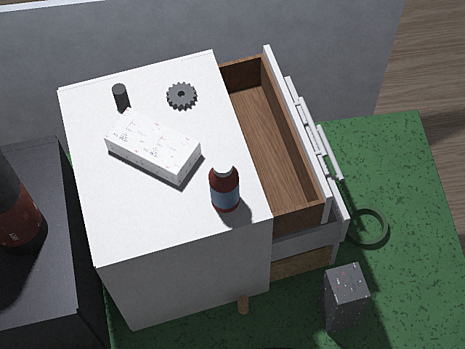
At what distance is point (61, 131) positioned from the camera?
193.6 centimetres

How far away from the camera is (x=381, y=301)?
1.38 meters

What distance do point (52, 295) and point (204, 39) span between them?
81.5 cm

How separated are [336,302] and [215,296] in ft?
0.86

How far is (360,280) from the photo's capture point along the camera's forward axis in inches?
47.51

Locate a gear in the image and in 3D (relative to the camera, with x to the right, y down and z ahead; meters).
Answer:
(182,100), at (-0.090, -0.132, 1.184)

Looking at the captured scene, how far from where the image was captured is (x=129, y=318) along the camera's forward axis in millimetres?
1295

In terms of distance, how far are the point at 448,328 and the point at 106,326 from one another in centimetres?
69.8

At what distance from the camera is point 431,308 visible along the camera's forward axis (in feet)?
4.50

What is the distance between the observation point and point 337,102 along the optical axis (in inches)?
78.40

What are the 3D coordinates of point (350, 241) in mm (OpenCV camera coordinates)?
(258, 147, 1446)

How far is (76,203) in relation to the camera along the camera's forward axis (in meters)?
1.31

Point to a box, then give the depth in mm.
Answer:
(343, 297), 1192 mm

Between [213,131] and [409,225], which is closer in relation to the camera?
[213,131]

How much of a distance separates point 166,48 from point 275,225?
27.89 inches

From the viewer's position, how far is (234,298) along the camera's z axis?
1.38 m

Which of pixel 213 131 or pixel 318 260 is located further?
pixel 318 260

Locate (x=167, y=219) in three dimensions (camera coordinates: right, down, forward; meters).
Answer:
(-0.107, 0.074, 1.086)

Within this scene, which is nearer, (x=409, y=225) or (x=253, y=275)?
(x=253, y=275)
